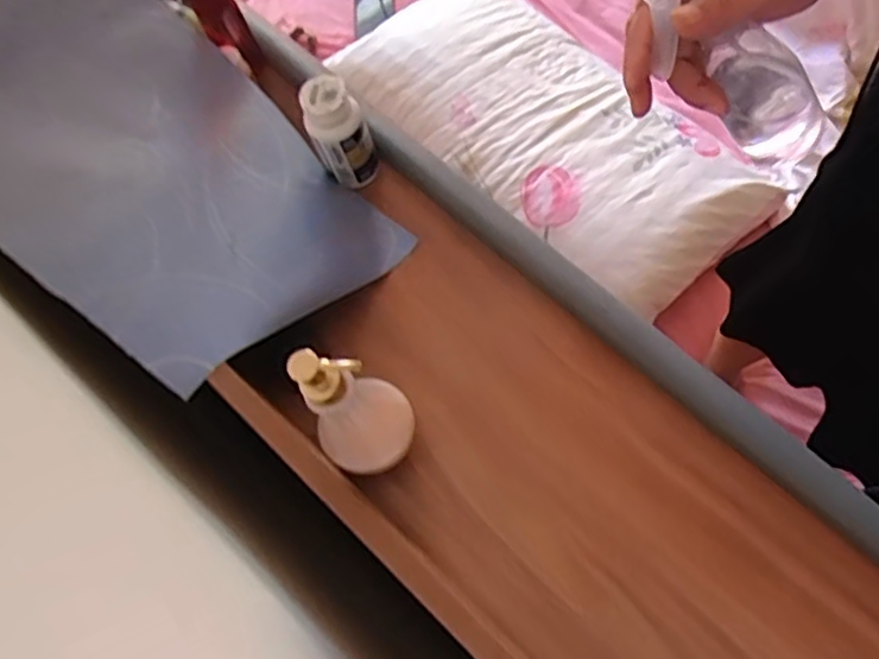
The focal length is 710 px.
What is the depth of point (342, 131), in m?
0.63
